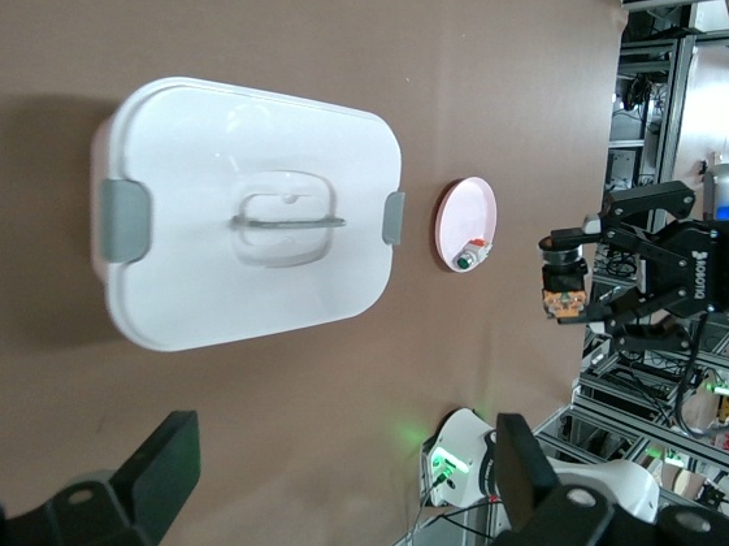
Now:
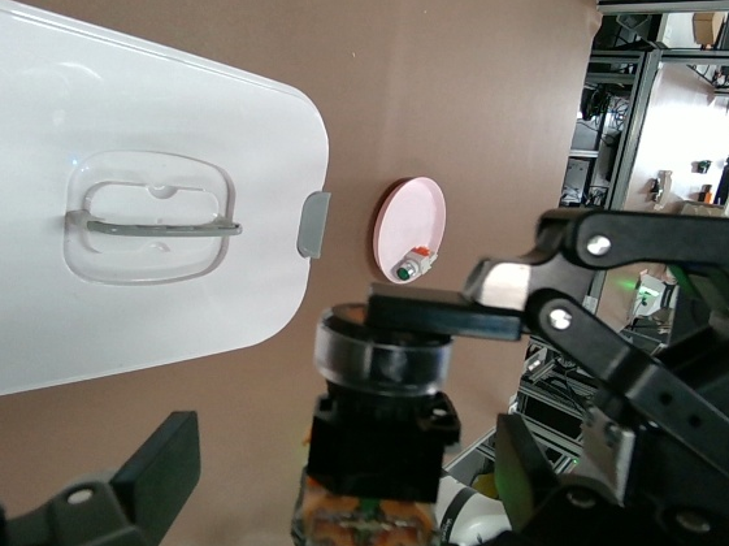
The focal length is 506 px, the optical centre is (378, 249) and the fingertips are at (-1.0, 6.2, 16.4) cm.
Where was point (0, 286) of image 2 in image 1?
[197, 269]
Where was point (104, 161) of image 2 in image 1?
[253, 180]
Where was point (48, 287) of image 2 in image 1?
[223, 270]
